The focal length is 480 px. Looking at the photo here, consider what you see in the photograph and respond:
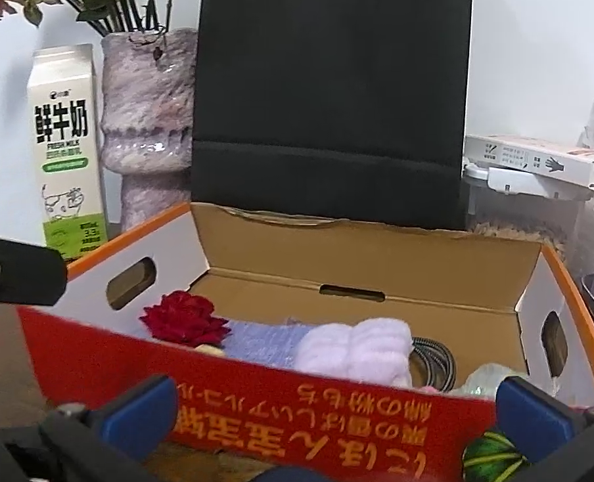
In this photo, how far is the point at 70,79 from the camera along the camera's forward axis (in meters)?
0.451

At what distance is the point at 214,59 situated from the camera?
0.432 meters

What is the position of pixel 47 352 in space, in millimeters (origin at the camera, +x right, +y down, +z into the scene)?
(-148, 64, 257)

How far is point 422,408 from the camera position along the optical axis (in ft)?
0.629

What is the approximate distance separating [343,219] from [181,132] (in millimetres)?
188

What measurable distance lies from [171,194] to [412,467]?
38.5 centimetres

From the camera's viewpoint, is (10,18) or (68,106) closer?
(68,106)

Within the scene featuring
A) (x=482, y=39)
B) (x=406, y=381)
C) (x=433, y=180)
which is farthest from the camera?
(x=482, y=39)

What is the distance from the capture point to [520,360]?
1.076 feet

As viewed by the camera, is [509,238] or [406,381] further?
[509,238]

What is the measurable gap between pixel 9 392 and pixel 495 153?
1.385 ft

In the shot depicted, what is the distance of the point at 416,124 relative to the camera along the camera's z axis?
0.382 metres

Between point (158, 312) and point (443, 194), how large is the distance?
24.3 cm

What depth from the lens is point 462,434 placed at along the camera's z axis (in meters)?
0.191

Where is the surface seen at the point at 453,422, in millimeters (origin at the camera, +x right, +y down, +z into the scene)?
(65, 77, 190)

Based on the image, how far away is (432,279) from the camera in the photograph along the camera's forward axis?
1.334 ft

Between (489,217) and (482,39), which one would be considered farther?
(482,39)

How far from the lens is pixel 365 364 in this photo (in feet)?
0.687

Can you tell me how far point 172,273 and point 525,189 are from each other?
0.305 metres

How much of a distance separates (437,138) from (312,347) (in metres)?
0.227

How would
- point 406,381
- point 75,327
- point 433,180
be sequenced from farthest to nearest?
point 433,180
point 75,327
point 406,381

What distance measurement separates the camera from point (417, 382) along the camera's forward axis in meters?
0.305

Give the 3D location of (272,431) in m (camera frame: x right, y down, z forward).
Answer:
(-0.013, 0.091, 0.222)
